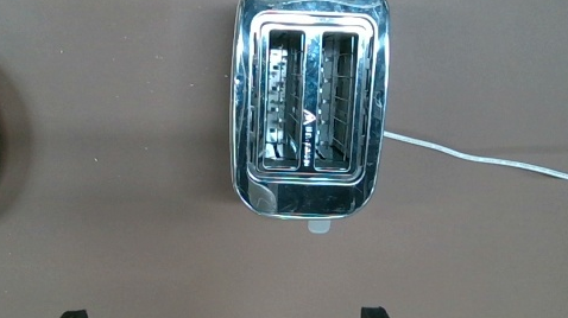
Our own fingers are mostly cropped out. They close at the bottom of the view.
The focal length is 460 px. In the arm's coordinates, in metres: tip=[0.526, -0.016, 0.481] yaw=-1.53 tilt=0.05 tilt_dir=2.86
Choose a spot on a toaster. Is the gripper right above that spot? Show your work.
Toaster: at (309, 56)
Where the gripper would land: (246, 160)
Error right in the image ≈ 0.062 m
Error up in the image ≈ 0.102 m
Image right, in the arm's axes = (cos(yaw), sin(yaw)) = (cos(-1.53), sin(-1.53)) = (0.041, -0.999)
Image up, in the arm's axes = (-sin(yaw), cos(yaw)) = (0.999, 0.041)
Move = error right × image right + error up × image up = 0.062 × (0.041, -0.999) + 0.102 × (0.999, 0.041) = (0.104, -0.058) m
New position = tip + move = (0.526, -0.016) + (0.104, -0.058) = (0.630, -0.074) m
Length of the move = √(0.104² + (-0.058)²) = 0.119 m
Lined up (within 0.02 m)? 0.119 ≥ 0.02, so no
